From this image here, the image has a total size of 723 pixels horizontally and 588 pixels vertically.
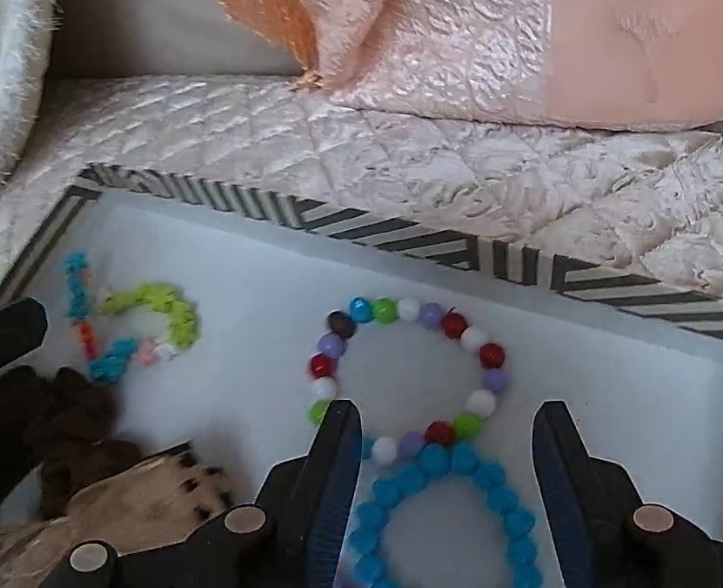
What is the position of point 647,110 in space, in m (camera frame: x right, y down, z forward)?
(0.130, -0.085, 0.211)

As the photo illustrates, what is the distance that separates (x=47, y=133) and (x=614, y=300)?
449 millimetres

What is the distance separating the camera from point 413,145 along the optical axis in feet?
0.87

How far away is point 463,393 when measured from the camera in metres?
0.18

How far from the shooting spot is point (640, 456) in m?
0.15

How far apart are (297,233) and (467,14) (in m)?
0.14

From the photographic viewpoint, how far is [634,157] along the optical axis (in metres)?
0.23

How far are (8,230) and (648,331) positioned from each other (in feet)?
1.31

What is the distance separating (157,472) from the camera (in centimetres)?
15.5

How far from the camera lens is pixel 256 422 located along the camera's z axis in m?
0.20

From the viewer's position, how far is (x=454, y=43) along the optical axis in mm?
247

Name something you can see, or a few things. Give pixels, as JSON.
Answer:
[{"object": "sky-blue bead bracelet", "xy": [447, 539]}, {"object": "multicoloured round-bead bracelet", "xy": [408, 380]}]

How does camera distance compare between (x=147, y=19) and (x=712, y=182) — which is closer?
(x=712, y=182)

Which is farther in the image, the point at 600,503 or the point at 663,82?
the point at 663,82

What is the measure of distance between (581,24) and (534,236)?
0.10m

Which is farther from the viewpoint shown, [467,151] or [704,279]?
[467,151]

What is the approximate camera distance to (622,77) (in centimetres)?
20.6

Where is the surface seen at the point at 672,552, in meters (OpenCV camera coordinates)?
(0.044, 0.039, 0.062)
